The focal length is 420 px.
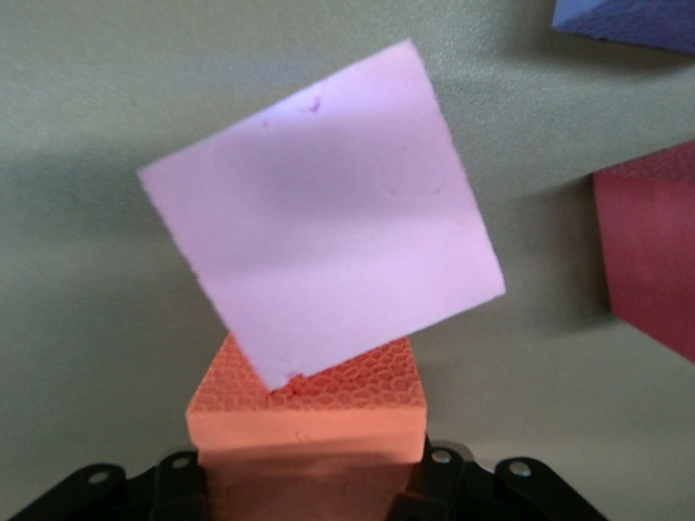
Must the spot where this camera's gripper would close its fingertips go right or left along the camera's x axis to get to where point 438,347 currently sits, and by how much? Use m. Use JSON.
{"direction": "right", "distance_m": 0.046}

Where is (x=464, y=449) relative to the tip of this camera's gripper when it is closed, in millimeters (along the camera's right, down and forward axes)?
(61, 23, 19)

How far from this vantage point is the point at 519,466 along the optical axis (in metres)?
0.105

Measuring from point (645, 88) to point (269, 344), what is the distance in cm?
14.9

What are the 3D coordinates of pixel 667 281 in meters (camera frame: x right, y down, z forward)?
(0.098, 0.006, 0.129)

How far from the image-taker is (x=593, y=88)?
140 mm

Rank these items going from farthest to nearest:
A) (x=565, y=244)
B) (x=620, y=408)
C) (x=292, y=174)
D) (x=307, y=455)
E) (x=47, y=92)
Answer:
(x=620, y=408) → (x=565, y=244) → (x=47, y=92) → (x=307, y=455) → (x=292, y=174)

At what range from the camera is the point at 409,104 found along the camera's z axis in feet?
0.273

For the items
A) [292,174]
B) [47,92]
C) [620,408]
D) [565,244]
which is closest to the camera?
[292,174]

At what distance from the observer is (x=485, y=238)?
0.093 metres

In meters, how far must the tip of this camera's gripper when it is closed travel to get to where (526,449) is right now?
0.095

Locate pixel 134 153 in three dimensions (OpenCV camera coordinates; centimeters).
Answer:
(-7.2, -3.6, 13.9)

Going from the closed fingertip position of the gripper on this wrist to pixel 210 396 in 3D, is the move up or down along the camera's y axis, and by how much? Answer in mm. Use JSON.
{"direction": "up", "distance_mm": 25}

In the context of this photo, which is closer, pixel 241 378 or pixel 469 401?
pixel 241 378

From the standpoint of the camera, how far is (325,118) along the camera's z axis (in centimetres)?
8.3

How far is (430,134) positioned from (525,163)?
0.077m

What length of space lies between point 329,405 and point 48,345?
0.123 meters

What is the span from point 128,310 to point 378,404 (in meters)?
0.105

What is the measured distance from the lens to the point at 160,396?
6.62 inches

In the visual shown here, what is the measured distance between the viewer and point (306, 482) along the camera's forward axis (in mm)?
111

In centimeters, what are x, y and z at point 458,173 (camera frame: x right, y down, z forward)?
(2.3, -1.9, 8.8)

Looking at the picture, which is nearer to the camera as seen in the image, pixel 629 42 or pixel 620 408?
pixel 629 42

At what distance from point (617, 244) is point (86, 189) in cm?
18.6

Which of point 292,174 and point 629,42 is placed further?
point 629,42

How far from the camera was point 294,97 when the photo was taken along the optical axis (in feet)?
0.270

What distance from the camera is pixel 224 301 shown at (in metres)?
0.094

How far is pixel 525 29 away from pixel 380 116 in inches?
3.32
